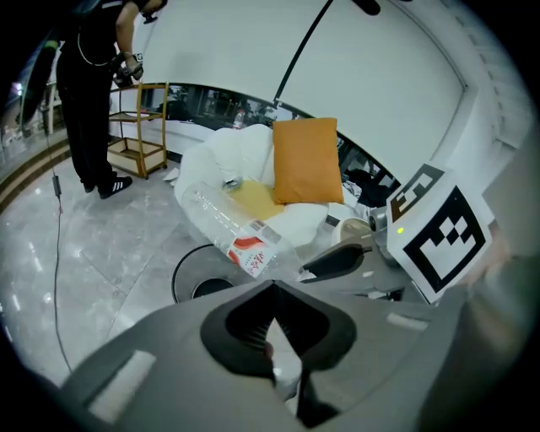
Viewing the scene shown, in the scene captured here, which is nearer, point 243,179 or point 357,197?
point 243,179

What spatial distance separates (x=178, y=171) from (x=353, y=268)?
1170mm

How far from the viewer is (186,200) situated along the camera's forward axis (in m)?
0.161

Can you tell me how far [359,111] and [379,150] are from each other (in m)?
0.412

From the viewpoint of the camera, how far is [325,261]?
16.7 cm

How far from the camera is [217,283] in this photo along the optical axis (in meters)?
0.500

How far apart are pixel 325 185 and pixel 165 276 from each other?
86.6cm

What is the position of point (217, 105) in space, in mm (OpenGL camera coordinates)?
(-643, 1305, -1140)

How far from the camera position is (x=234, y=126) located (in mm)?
883

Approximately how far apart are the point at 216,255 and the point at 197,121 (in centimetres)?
130.5

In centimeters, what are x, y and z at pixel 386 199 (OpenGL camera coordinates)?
(108.8, 16.7, -97.4)

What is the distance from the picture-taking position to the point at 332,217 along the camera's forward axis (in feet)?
4.060

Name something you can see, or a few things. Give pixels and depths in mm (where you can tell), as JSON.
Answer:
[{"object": "bottle", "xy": [221, 221], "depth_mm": 153}, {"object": "wooden shelf", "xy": [139, 126]}, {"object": "bin", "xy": [190, 273]}]

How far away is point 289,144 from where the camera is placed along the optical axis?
648 millimetres

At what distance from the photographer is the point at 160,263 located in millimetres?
448

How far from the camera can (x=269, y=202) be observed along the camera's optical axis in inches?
28.67

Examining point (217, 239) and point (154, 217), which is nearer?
point (217, 239)

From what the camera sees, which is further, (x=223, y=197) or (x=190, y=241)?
(x=190, y=241)
